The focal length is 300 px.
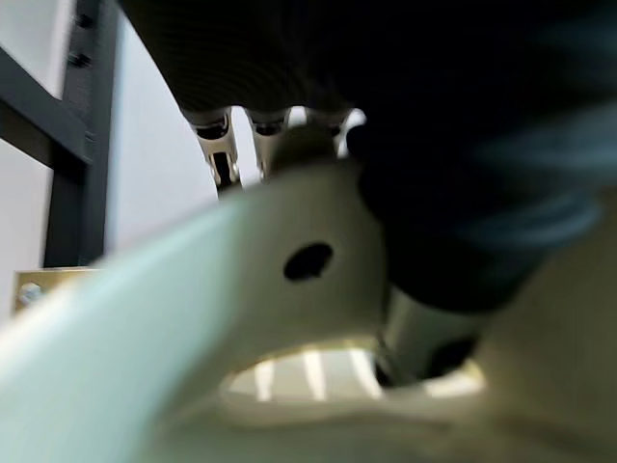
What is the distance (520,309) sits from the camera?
0.377ft

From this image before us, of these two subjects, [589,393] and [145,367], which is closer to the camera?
[145,367]

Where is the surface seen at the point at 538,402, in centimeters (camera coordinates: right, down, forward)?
(10.8, 7.4, 14.5)

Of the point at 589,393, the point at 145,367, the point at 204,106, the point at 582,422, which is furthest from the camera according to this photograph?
the point at 582,422

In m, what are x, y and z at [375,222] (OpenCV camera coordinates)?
(0.016, -0.007, 0.079)

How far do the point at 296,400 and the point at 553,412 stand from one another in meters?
0.124

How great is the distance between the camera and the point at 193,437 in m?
0.101

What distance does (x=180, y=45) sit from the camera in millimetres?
65

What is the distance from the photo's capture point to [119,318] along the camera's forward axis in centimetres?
5.8

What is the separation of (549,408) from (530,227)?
146 mm

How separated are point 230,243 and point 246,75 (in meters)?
0.041

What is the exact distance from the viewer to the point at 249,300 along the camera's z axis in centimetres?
9.2

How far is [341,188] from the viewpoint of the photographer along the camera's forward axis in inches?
2.82

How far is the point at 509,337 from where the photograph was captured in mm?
123

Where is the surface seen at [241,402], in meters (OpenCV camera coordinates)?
(-0.031, 0.065, 0.129)

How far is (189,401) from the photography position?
0.325 feet

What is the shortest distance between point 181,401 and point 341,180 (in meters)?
0.082

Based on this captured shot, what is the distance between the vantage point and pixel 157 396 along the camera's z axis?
0.074m

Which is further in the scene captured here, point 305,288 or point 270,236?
point 305,288

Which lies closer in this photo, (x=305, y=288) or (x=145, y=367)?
(x=145, y=367)

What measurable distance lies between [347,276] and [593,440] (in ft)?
0.441

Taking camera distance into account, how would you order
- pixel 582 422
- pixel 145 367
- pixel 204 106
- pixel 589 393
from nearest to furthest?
pixel 145 367, pixel 204 106, pixel 589 393, pixel 582 422
